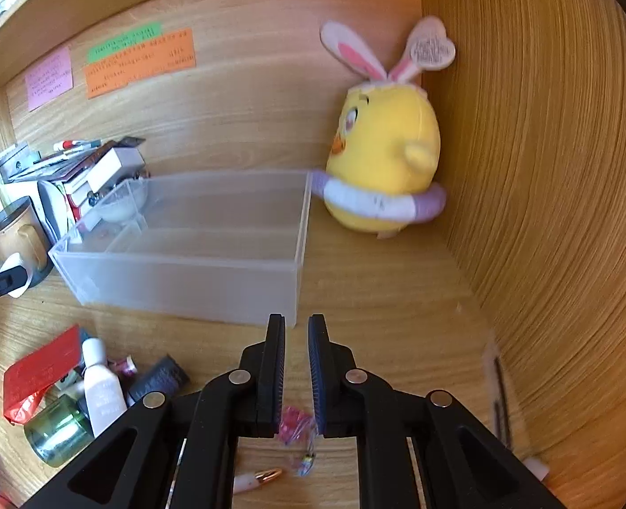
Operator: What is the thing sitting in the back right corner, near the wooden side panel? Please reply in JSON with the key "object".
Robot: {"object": "plush toy"}
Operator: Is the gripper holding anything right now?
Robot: No, nothing between its fingers
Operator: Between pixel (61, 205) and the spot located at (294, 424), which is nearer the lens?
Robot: The spot located at (294, 424)
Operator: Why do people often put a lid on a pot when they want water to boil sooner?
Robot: A lid keeps heat and steam from escaping, so the water warms up faster.
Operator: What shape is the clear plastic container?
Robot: It is a rectangular, open-topped box.
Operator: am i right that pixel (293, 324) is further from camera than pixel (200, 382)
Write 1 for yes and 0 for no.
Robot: 1
